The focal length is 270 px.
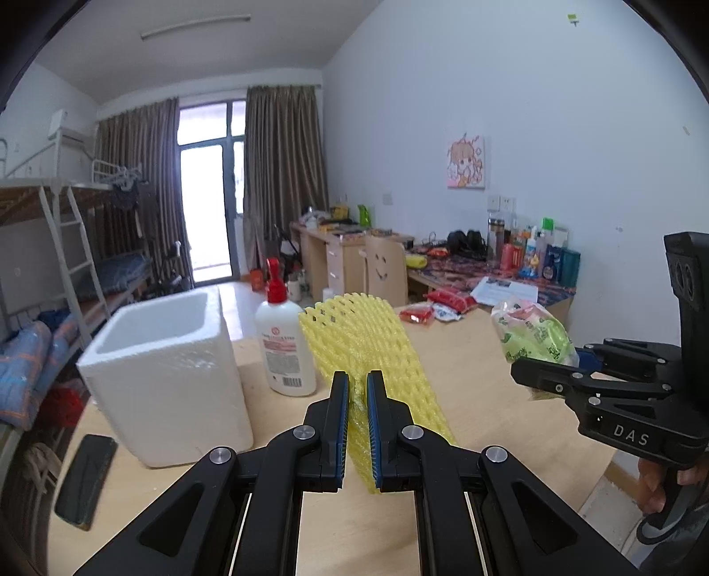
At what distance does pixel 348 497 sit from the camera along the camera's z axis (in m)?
0.230

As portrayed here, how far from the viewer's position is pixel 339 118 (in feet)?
8.610

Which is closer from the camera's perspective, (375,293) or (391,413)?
(391,413)

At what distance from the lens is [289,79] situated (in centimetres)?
266.1

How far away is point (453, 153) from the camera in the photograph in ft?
4.336

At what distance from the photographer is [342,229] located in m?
2.315

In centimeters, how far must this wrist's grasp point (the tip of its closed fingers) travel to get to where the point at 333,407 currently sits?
4.0

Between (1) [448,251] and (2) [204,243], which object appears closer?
(1) [448,251]

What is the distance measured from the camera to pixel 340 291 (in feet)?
6.177

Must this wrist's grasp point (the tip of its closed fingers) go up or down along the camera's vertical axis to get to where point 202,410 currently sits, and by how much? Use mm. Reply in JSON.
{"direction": "down", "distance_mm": 69}

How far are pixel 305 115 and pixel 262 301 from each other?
2.536 meters

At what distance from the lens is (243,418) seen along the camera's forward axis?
0.870ft

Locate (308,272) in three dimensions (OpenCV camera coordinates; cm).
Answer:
(-48.7, -36.6, 271.2)

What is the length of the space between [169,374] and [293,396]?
0.203 metres

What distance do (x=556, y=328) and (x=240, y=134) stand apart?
3.960m

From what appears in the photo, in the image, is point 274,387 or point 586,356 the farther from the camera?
point 274,387

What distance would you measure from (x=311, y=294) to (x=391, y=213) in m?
1.181

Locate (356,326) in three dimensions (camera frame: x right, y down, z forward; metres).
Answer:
(0.000, 0.010, 0.151)

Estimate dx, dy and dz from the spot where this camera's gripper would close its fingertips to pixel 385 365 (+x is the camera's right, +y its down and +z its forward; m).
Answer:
(0.014, -0.006, 0.005)

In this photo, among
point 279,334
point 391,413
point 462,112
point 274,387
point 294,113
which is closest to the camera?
point 391,413

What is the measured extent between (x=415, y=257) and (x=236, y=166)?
3143 mm

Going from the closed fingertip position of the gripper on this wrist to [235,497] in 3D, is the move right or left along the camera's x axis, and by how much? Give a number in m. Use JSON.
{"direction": "left", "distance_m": 0.033}

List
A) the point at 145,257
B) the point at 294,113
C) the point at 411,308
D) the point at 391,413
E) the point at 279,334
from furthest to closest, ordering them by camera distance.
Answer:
the point at 294,113, the point at 145,257, the point at 411,308, the point at 279,334, the point at 391,413

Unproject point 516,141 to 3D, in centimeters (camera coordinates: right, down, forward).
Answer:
(74.2, -77.5, 93.1)

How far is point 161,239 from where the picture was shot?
2742mm

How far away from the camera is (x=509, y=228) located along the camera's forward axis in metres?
1.071

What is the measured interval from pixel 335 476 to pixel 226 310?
9.195ft
